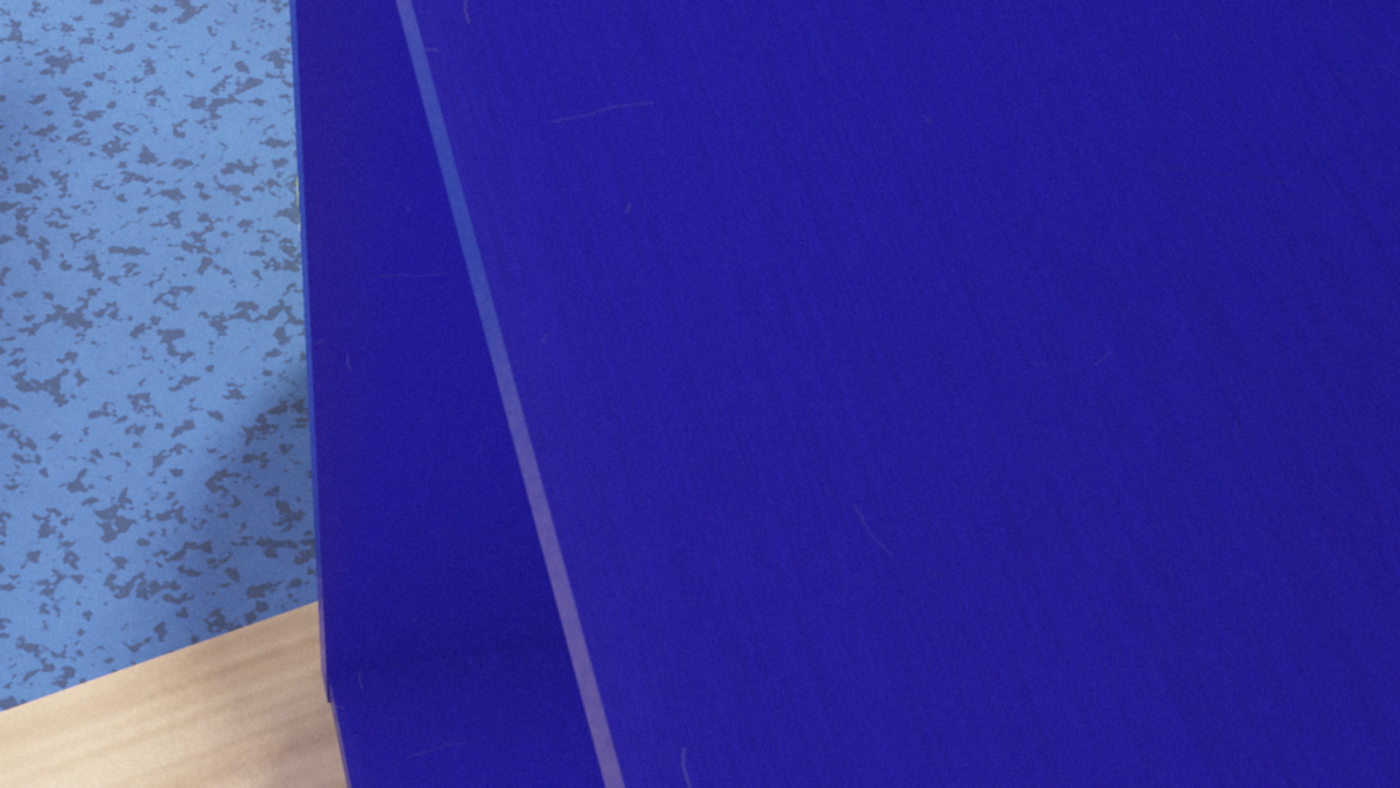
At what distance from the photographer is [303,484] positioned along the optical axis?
0.58 meters

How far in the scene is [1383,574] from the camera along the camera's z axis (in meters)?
0.27

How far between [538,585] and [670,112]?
0.789 feet

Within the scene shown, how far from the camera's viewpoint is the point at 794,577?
10.37 inches

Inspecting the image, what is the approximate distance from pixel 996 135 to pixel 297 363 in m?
0.32

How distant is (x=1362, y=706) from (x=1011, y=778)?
3.1 centimetres

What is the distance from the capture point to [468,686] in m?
0.54

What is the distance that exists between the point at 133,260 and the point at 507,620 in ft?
0.43

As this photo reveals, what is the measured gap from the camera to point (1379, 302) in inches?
11.46

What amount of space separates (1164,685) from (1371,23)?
3.67 inches

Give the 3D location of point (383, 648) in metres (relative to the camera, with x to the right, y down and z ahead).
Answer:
(-0.055, 0.044, 0.538)

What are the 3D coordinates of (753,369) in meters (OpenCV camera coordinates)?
(0.005, -0.002, 0.280)

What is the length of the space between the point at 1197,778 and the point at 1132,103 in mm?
83

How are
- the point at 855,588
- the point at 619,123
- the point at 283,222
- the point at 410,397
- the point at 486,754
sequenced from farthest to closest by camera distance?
the point at 283,222 → the point at 486,754 → the point at 410,397 → the point at 619,123 → the point at 855,588

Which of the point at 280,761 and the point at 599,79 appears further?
the point at 280,761

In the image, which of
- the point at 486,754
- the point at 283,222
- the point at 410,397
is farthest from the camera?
the point at 283,222

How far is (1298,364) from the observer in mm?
285

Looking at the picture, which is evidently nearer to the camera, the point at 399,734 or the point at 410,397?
the point at 410,397

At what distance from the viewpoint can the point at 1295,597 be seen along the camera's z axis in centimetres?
26.5

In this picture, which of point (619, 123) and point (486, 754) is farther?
point (486, 754)

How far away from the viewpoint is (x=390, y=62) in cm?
44.4

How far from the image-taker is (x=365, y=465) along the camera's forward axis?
1.651ft

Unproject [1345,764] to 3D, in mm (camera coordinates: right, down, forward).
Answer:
(52, 30, 253)
